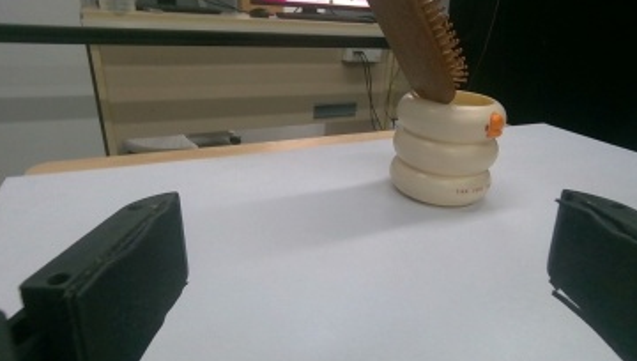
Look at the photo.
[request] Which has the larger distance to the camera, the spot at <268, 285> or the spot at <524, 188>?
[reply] the spot at <524, 188>
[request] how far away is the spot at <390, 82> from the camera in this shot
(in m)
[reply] 1.75 m
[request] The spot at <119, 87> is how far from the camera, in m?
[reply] 1.31 m
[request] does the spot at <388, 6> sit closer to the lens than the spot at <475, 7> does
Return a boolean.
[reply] true
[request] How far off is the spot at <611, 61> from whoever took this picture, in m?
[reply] 1.27 m
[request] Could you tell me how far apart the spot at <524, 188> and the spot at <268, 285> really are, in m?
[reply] 0.32 m
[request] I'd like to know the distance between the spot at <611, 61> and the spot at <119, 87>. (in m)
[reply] 1.67 m
